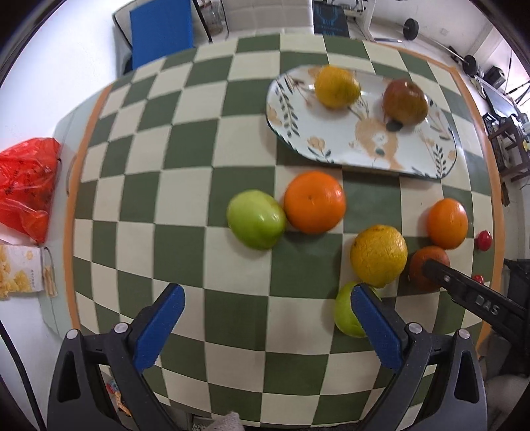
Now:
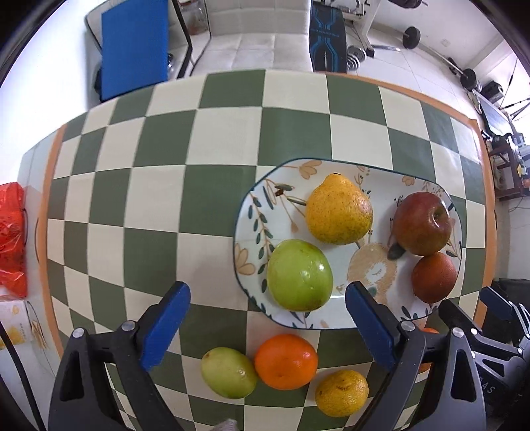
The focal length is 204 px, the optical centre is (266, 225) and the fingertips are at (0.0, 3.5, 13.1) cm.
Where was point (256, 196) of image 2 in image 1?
[280, 83]
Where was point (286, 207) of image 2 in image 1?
[301, 92]
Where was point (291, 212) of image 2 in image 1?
[305, 95]
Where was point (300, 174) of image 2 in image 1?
[309, 75]
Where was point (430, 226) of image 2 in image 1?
[406, 94]
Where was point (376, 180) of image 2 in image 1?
[364, 80]
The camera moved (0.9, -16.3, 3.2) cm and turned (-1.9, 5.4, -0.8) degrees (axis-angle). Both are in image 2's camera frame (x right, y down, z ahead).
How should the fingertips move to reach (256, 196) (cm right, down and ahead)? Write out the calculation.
In image 1: (280, 83)
Lens distortion: too large to triangulate
Depth by eye: about 17.7 cm
Right of the camera = (x - centre x) * depth / focal length = (256 - 266) * 17.7 / 204 = -0.9 cm
Down from the camera = (y - centre y) * depth / focal length = (196 - 225) * 17.7 / 204 = -2.5 cm
Offset = (right, down, depth) - fingertips = (-0.9, -2.5, 17.7) - (0.0, 3.5, 13.1) = (-0.9, -6.0, 4.6) cm
If I closed now, would that point be between the fingertips? no
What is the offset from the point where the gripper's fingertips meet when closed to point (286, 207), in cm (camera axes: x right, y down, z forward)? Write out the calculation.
In image 1: (301, 92)
Lens distortion: too large to triangulate
Depth by eye: about 19.1 cm
Right of the camera = (x - centre x) * depth / focal length = (286 - 266) * 19.1 / 204 = 1.9 cm
Down from the camera = (y - centre y) * depth / focal length = (207 - 225) * 19.1 / 204 = -1.7 cm
Offset = (right, down, depth) - fingertips = (1.9, -1.7, 19.1) - (0.0, 3.5, 13.1) = (1.9, -5.2, 6.0) cm
If I closed now, would that point be between the fingertips? no
